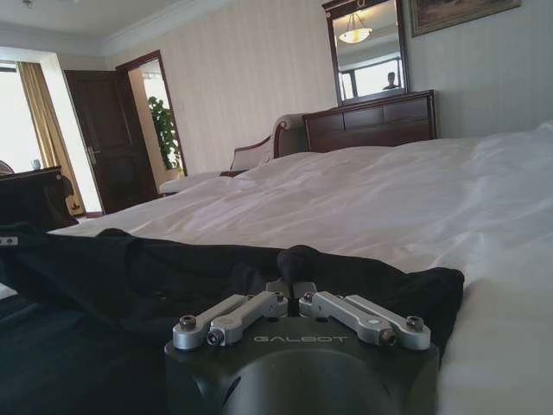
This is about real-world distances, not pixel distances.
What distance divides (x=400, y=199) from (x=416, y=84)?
117.84 inches

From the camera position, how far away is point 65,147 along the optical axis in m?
4.590

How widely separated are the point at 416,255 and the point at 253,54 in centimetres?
388.3

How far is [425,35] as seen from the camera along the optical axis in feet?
9.744

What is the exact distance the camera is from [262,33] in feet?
12.085

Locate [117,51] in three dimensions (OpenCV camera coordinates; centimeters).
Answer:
(-221.1, -228.5, 479.0)

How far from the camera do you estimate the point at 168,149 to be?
5.342 metres

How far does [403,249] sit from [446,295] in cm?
15.1

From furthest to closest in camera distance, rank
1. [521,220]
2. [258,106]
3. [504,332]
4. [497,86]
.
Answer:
1. [258,106]
2. [497,86]
3. [521,220]
4. [504,332]

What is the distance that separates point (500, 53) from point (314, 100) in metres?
1.678

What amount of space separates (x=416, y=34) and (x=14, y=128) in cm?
483.7

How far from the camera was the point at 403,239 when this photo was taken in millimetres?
451

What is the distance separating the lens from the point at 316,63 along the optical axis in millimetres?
3495

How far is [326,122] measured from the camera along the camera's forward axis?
3147mm

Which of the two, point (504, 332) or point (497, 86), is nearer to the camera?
point (504, 332)

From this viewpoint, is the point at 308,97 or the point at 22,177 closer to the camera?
the point at 22,177

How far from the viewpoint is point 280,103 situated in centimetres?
381.9

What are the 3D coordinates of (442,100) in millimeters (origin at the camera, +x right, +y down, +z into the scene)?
(1544, -1004, 3049)

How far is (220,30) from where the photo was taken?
3.916 meters

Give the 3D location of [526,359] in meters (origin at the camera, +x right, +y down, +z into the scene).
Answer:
(0.161, 0.094, 0.214)

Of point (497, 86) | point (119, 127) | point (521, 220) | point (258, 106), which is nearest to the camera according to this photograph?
point (521, 220)

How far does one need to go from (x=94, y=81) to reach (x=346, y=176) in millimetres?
4751

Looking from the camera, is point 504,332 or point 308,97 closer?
point 504,332
